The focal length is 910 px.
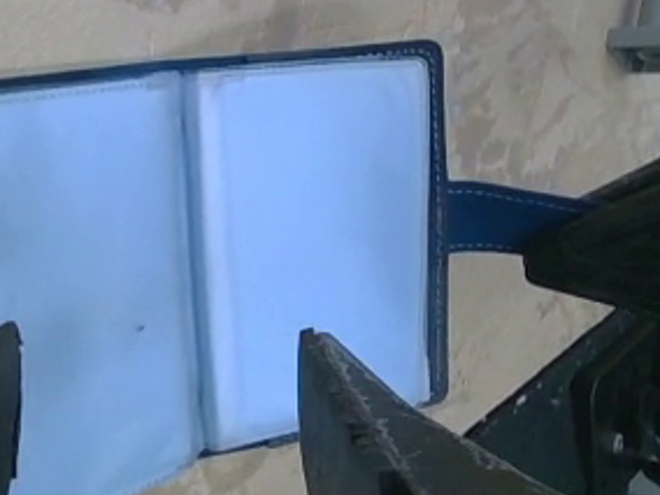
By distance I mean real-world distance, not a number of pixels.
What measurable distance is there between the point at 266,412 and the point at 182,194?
0.06 meters

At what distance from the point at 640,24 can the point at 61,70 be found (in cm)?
31.6

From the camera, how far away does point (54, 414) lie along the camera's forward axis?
184mm

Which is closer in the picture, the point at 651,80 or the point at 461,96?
the point at 461,96

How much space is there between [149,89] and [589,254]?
0.13 m

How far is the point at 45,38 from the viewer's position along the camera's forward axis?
18.7 cm

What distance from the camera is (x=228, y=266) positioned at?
217 millimetres

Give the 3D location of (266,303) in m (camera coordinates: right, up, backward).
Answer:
(-0.016, -0.014, -0.227)

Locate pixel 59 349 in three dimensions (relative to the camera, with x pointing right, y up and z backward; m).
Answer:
(-0.056, -0.021, -0.184)

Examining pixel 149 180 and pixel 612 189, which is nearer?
pixel 149 180

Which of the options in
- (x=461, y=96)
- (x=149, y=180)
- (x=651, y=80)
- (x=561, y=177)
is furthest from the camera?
(x=651, y=80)

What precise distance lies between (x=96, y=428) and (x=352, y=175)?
91 millimetres

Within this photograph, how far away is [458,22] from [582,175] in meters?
0.13

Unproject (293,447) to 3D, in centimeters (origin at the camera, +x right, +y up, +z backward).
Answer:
(-1.1, -5.9, -27.5)

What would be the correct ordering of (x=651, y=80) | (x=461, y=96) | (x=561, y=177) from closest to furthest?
(x=461, y=96) < (x=561, y=177) < (x=651, y=80)

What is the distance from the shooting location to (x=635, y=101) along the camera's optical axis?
1.505ft

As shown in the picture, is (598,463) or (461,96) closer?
(461,96)

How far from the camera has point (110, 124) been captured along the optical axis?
18.7 cm

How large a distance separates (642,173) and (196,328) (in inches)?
4.87

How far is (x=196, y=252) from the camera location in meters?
0.21

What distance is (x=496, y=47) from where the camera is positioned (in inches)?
13.57

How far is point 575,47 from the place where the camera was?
0.40 m

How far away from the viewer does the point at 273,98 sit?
0.712 ft
